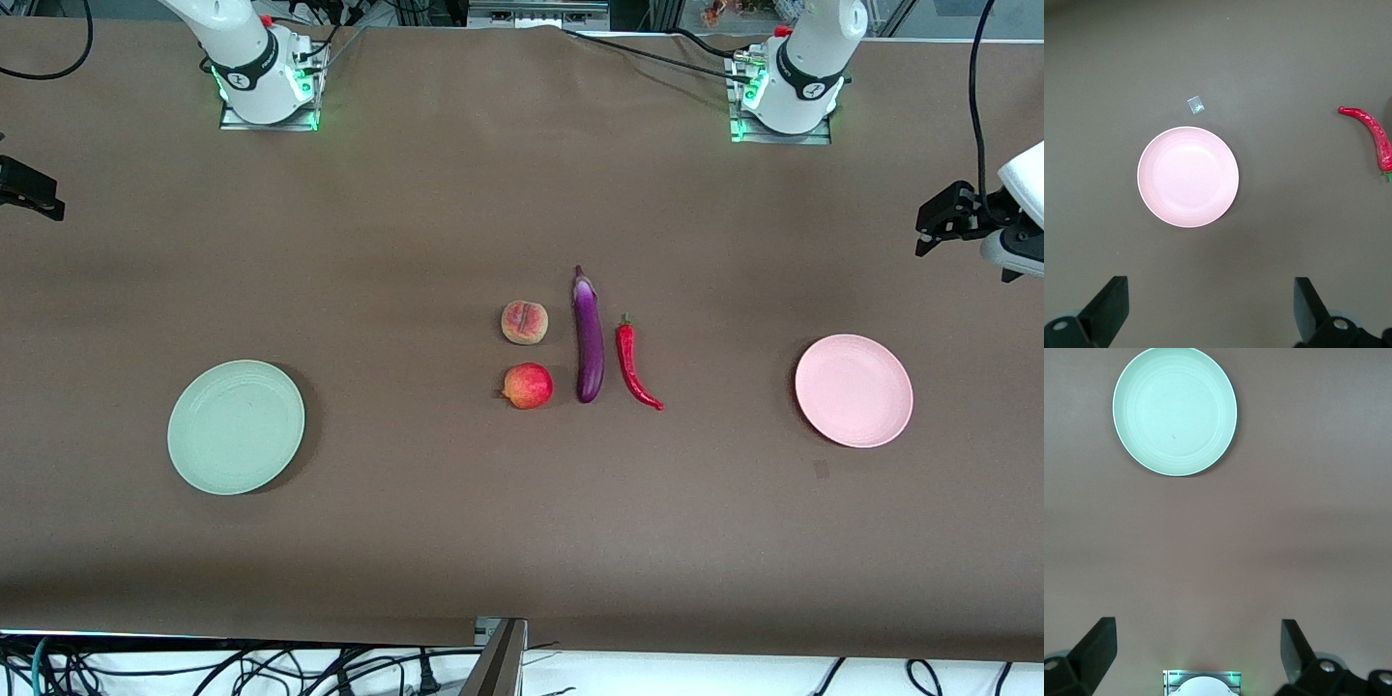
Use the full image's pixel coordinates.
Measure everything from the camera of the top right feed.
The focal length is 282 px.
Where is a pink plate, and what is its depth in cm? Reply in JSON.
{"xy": [1188, 177], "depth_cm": 56.1}
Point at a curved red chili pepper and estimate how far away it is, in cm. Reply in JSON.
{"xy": [1383, 146], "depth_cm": 53.8}
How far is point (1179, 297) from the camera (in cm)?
60.0
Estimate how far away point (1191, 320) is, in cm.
60.6
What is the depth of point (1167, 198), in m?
0.563
